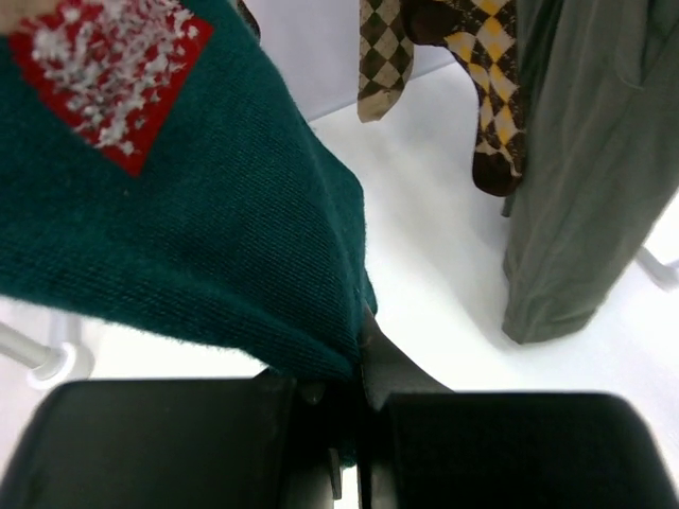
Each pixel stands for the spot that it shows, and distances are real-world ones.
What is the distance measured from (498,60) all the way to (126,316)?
299 mm

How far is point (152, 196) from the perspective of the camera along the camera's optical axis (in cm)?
7.4

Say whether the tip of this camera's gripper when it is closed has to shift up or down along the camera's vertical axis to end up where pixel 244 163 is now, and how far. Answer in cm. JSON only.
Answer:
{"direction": "up", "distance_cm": 3.8}

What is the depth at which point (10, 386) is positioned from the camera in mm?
470

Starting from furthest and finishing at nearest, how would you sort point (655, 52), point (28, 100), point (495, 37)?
point (495, 37) > point (655, 52) > point (28, 100)

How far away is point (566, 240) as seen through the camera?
0.28 m

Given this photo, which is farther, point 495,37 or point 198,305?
point 495,37

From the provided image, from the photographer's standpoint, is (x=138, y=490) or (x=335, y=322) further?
(x=335, y=322)

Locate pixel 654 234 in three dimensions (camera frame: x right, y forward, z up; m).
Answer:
(0.297, 0.394, 0.020)

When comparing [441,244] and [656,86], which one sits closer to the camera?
[656,86]

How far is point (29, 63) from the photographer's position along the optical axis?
0.209 ft

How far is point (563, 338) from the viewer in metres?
0.38

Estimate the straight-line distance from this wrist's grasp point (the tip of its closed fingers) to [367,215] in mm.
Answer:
372

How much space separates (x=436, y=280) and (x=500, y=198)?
134mm

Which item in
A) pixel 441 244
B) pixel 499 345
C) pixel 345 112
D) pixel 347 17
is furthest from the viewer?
pixel 345 112

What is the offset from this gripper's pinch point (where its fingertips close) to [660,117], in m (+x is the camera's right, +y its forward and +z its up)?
(0.147, 0.043, 0.084)

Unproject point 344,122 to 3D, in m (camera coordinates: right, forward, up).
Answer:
(-0.001, 0.635, 0.203)

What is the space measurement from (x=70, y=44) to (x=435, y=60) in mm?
696

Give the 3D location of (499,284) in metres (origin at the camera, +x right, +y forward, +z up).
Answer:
(0.157, 0.421, -0.030)

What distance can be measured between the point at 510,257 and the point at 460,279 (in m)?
0.06

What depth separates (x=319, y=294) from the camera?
87 mm

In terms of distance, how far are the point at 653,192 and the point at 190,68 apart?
24.0 centimetres

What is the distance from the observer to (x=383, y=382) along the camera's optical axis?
7.7 centimetres

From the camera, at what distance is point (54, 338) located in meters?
0.47

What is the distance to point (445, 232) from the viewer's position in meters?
0.47

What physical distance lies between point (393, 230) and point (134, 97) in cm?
42.7

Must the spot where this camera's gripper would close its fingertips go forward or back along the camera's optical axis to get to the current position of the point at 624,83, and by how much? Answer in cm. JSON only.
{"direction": "forward", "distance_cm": 4.7}
